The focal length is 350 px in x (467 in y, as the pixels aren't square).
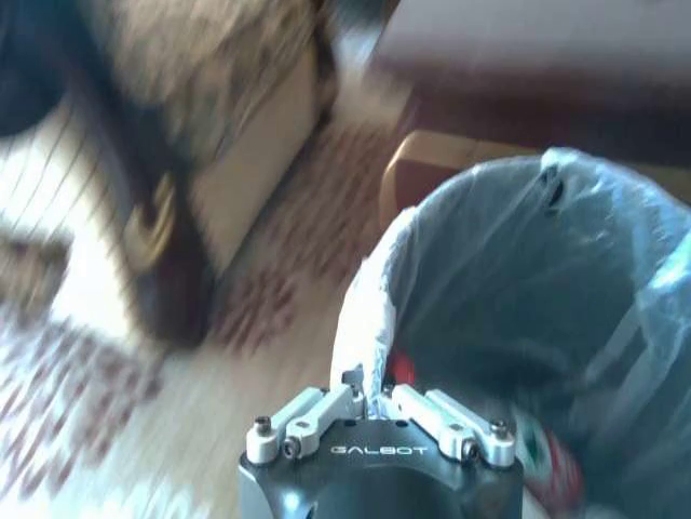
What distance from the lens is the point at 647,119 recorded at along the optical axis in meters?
0.372

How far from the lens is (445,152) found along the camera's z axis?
494 mm

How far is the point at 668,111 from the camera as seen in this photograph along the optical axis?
1.184 feet

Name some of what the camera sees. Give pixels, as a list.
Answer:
- bin (539, 324)

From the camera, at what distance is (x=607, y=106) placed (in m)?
0.382

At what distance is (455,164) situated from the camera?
19.13 inches

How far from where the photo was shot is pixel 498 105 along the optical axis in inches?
17.17

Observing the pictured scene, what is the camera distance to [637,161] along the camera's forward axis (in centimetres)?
39.6
